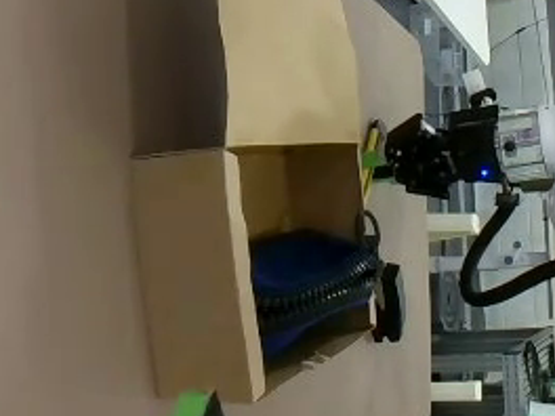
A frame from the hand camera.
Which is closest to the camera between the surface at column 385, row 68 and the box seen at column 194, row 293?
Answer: The box seen at column 194, row 293.
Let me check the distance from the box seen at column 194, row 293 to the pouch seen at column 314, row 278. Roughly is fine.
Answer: ~10cm.
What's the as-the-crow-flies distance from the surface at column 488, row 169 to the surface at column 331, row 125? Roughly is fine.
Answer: ~29cm.
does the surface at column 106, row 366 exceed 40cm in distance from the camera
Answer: Yes.
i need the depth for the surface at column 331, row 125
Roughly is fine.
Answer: ~66cm.
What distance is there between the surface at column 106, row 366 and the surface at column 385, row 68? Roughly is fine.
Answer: ~66cm.
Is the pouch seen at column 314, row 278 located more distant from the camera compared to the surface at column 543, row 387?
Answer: No.
